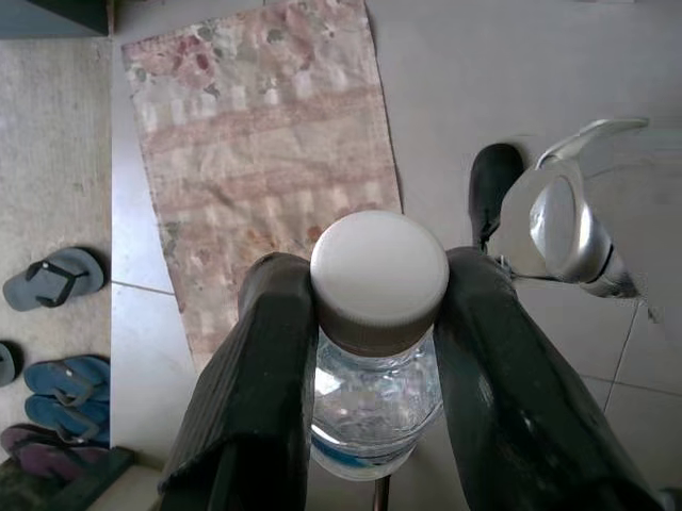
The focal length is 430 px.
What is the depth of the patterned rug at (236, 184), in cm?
71.5
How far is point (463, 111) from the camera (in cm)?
60.1
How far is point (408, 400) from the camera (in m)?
0.112
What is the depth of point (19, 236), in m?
0.860
